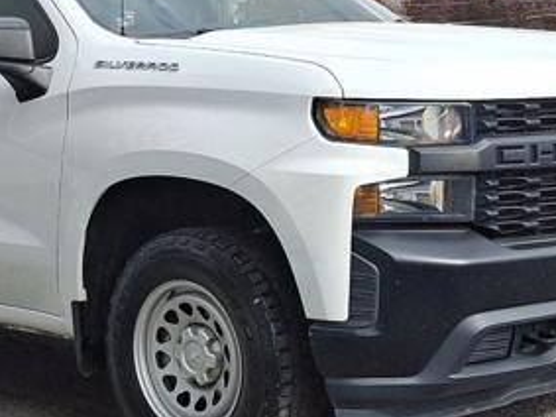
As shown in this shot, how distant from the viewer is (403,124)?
4171 millimetres

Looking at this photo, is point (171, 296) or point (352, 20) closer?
point (171, 296)

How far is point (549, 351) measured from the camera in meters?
4.48

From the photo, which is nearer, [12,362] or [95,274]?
[95,274]

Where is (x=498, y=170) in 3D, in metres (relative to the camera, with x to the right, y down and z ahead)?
(0.67, -0.12, 4.27)

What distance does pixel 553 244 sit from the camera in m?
4.42

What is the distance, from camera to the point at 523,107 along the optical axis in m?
4.34

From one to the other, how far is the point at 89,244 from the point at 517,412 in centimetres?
183

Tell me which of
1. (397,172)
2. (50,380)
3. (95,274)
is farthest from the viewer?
(50,380)

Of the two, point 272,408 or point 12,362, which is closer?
point 272,408

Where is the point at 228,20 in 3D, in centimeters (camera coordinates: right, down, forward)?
(-19, -72, 525)

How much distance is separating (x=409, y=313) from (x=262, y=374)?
1.76ft

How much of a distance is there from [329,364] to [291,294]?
28cm

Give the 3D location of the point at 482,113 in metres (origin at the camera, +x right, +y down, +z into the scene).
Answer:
(0.62, -0.29, 4.26)

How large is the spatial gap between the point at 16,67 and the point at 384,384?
1.74 metres

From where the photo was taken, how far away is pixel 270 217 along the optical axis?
4292 millimetres

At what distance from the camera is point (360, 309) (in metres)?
4.20

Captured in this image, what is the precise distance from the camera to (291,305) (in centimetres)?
441

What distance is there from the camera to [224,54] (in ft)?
14.6

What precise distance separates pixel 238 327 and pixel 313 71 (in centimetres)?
86

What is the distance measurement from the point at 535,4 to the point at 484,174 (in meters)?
53.6

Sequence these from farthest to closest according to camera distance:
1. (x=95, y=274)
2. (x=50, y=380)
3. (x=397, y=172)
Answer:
(x=50, y=380) → (x=95, y=274) → (x=397, y=172)

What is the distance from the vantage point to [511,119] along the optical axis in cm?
431
